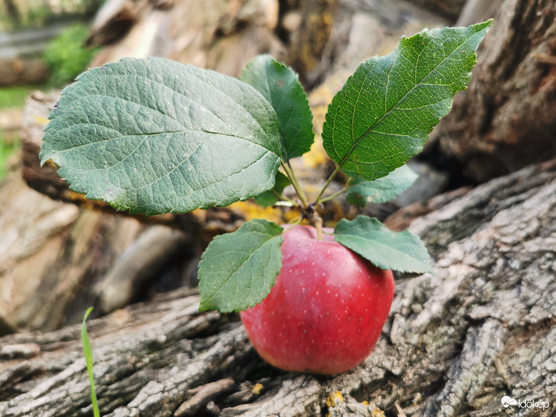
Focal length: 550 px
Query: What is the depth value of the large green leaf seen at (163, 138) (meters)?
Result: 0.218 meters.
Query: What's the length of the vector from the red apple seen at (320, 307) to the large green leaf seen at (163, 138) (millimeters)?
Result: 101 millimeters.
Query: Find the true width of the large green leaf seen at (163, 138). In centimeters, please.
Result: 6.1 centimeters.
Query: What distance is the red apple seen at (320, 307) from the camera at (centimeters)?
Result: 24.7 centimeters.
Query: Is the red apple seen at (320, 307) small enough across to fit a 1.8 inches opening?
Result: No.
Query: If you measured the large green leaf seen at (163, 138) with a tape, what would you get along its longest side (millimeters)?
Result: 93 millimeters.
